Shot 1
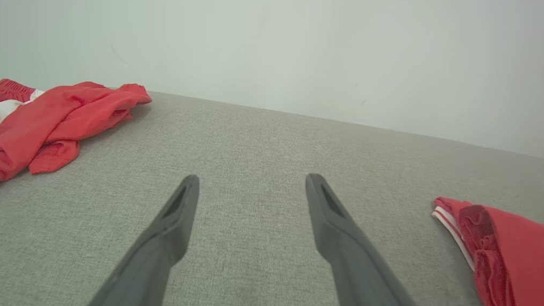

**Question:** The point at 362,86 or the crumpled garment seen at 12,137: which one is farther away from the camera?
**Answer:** The point at 362,86

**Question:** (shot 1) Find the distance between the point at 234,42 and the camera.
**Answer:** 56.6 cm

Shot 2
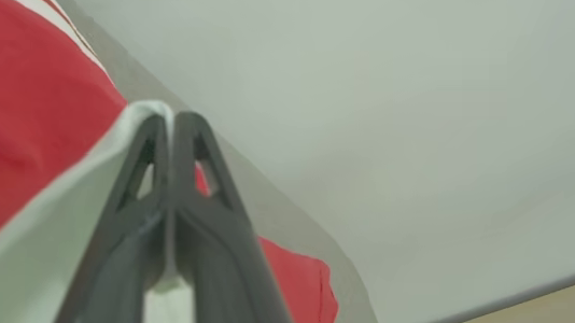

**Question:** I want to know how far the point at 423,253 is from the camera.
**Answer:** 103.6 cm

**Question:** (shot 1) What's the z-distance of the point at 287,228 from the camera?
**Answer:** 21.9 cm

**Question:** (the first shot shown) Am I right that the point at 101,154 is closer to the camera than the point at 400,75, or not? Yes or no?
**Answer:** Yes

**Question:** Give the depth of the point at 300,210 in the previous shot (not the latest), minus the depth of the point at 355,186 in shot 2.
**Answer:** -58.4 cm

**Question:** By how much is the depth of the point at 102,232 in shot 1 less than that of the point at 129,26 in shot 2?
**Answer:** 31.2 cm

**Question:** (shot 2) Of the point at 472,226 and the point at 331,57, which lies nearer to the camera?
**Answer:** The point at 331,57

